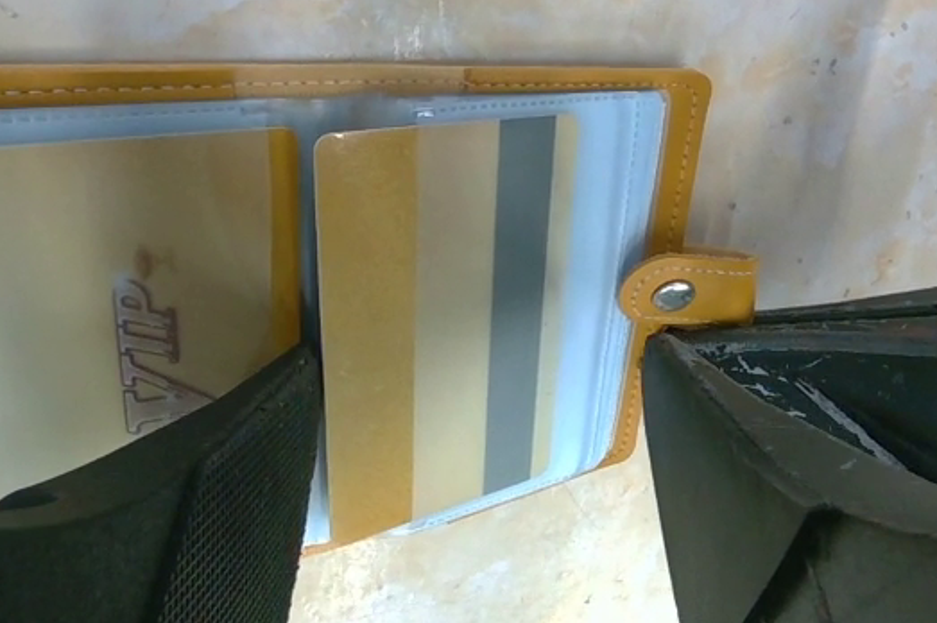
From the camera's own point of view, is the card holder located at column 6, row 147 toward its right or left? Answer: Left
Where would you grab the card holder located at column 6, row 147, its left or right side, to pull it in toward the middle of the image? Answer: Right
